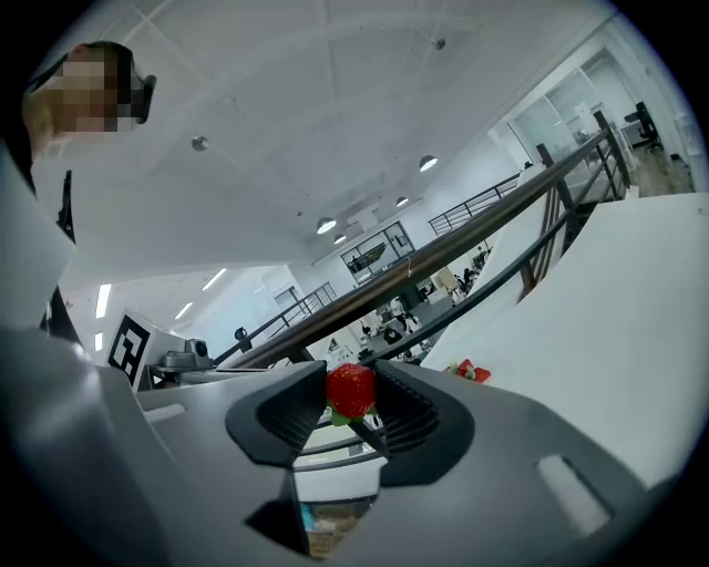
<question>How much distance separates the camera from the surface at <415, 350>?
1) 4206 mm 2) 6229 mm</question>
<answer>1</answer>
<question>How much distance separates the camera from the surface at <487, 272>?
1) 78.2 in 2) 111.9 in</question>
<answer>1</answer>
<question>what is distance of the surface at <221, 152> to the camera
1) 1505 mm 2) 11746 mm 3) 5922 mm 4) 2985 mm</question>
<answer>1</answer>
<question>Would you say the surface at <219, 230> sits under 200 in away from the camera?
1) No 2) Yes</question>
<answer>2</answer>
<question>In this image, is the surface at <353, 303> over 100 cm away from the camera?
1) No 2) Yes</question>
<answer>1</answer>
